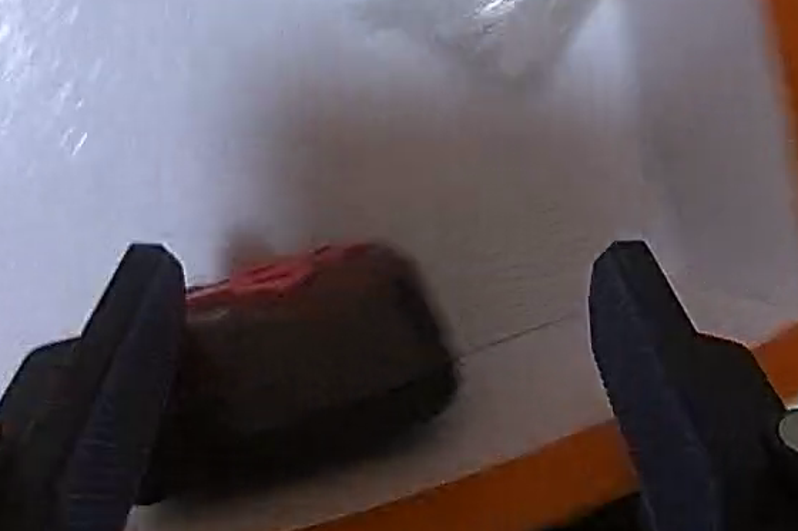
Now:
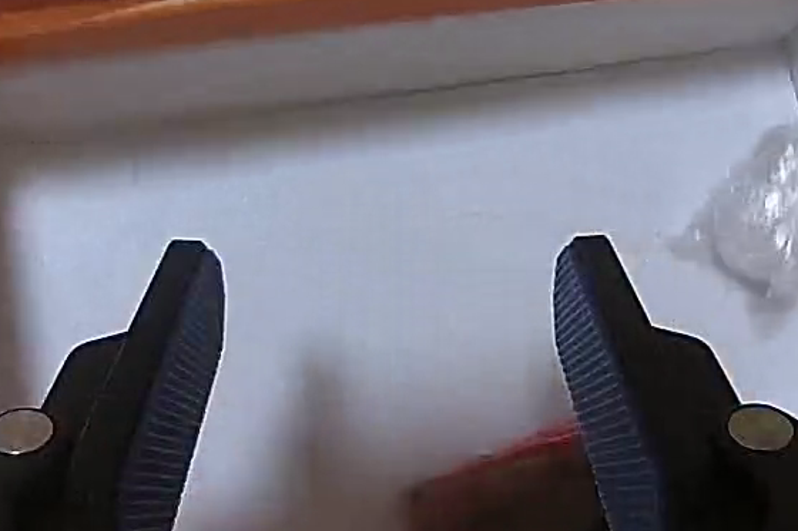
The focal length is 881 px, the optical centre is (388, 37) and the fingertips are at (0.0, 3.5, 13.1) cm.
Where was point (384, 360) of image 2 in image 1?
out of view
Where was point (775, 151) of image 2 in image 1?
out of view
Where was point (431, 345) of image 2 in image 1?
[33, 150]
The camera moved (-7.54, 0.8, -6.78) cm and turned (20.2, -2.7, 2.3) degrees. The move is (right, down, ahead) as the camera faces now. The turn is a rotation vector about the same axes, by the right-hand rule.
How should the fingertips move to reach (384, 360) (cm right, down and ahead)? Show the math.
Match in image 1: out of view, so can't triangulate
Depth by eye: about 19.9 cm
Right of the camera: about -0.1 cm
Down from the camera: about 7.7 cm
Offset = (right, down, depth) - fingertips = (-0.1, 7.7, 19.9) - (0.0, 3.5, 13.1) = (-0.1, 4.2, 6.8) cm
Between the fingers? no
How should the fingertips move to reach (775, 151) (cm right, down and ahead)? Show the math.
Match in image 1: out of view, so can't triangulate
Depth by eye: about 23.1 cm
Right of the camera: about 11.0 cm
Down from the camera: about 3.2 cm
Offset = (right, down, depth) - fingertips = (11.0, 3.2, 23.1) - (0.0, 3.5, 13.1) = (11.0, -0.3, 10.0) cm
Between the fingers? no
